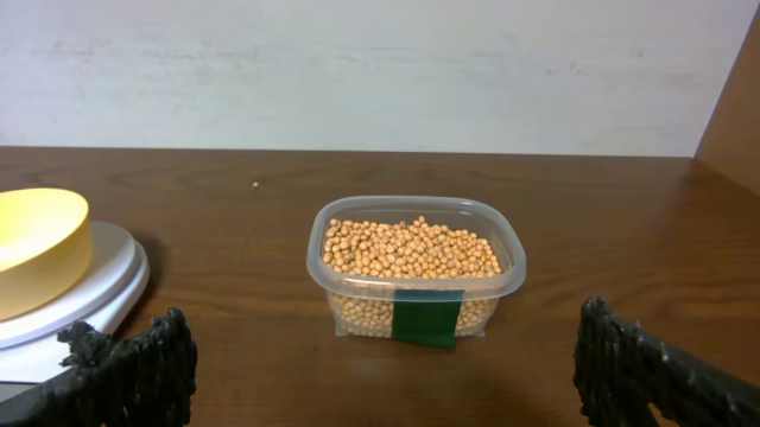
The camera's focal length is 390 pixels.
<question>Locate the green label located at (423, 319) first; is the pale yellow bowl located at (38, 211) on its left or right side in the image?</question>
<answer>Left.</answer>
<question>right or left: the white scale located at (99, 300) position relative to gripper in the photo?</question>
<answer>Left.</answer>
<question>Within the camera frame, is the pale yellow bowl located at (38, 211) situated up or down from the green label located at (423, 319)?</question>
<answer>Up.</answer>
<question>As the frame is displayed, does the white scale located at (99, 300) sit down or up from the pale yellow bowl located at (38, 211)?</question>
<answer>Down.</answer>
